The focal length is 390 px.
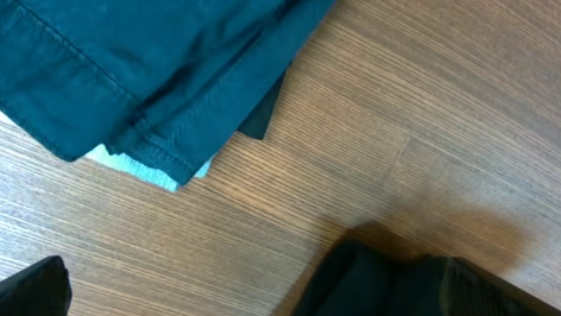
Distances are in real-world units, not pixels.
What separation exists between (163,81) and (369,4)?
6.28 inches

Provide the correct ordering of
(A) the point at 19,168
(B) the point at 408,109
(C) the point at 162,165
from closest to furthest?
(C) the point at 162,165, (A) the point at 19,168, (B) the point at 408,109

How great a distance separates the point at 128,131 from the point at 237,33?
0.220ft

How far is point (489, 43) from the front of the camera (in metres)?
0.280

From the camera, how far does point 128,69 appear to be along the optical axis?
156 mm

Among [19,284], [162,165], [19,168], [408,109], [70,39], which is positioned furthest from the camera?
[408,109]

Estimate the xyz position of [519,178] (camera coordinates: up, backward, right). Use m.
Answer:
(-0.016, -0.312, 0.188)

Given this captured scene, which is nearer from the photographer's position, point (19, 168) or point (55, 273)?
point (55, 273)

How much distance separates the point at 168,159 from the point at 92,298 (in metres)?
0.134

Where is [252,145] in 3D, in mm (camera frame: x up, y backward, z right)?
(9, -259, -19)

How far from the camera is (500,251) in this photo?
325mm

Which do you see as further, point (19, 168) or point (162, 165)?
point (19, 168)

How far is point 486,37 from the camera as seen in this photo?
27.8cm

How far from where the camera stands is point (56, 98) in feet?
0.503

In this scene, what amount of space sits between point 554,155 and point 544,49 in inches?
3.31

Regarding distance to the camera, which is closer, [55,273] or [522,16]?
[55,273]

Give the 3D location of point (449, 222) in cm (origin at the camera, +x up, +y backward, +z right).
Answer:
(-5.0, -30.8, 13.1)

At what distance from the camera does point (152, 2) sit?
0.157 metres

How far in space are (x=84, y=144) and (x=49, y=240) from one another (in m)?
0.125

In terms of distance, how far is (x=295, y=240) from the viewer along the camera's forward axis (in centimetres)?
28.2

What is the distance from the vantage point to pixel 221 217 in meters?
0.266

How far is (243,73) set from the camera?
196mm

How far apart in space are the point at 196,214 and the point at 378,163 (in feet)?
0.438
